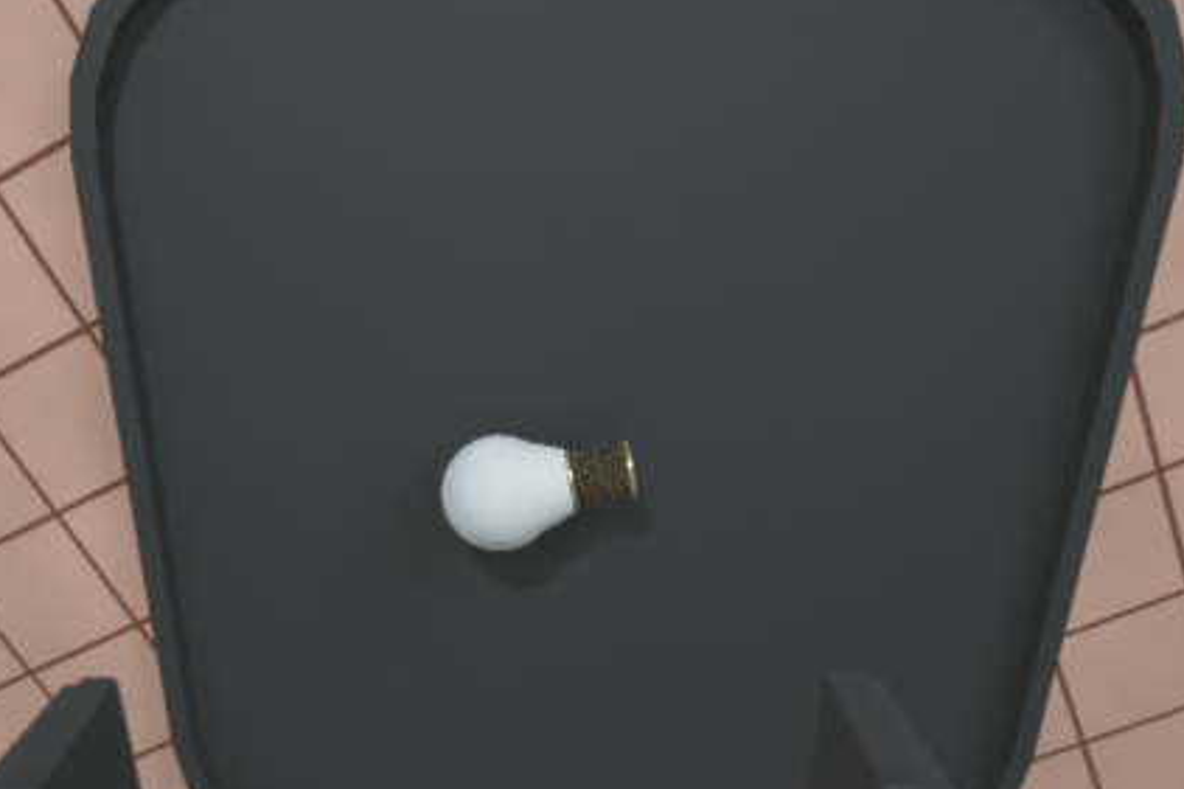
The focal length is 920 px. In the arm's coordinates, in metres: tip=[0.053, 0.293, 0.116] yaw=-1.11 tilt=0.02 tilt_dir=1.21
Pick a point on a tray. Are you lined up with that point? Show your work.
Tray: pixel (599, 268)
Going straight down, the gripper lands at: (503, 475)
Gap right in the image ≈ 0.024 m
Gap up in the image ≈ 0.047 m
Image right, in the arm's axes = (cos(yaw), sin(yaw)) = (cos(-1.11), sin(-1.11)) = (0.445, -0.896)
Image up, in the arm's axes = (-sin(yaw), cos(yaw)) = (0.896, 0.445)
Move = gap right × image right + gap up × image up = 0.024 × (0.445, -0.896) + 0.047 × (0.896, 0.445) = (0.053, -0.001) m
Goal = tip + move = (0.053, 0.293) + (0.053, -0.001) = (0.106, 0.292) m
Length of the move = √(0.053² + (-0.001)²) = 0.053 m
Lined up (within 0.02 m)? 0.053 ≥ 0.02, so no
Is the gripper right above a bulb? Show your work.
Bulb: pixel (526, 487)
Going straight down, the gripper lands at: (503, 475)
Gap right in the image ≈ 0.005 m
Gap up in the image ≈ -0.004 m
Image right, in the arm's axes = (cos(yaw), sin(yaw)) = (cos(-1.11), sin(-1.11)) = (0.445, -0.896)
Image up, in the arm's axes = (-sin(yaw), cos(yaw)) = (0.896, 0.445)
Move = gap right × image right + gap up × image up = 0.005 × (0.445, -0.896) + (-0.004) × (0.896, 0.445) = (-0.001, -0.006) m
Goal = tip + move = (0.053, 0.293) + (-0.001, -0.006) = (0.052, 0.287) m
Length of the move = √((-0.001)² + (-0.006)²) = 0.006 m
Lined up (within 0.02 m)? 0.006 < 0.02, so yes
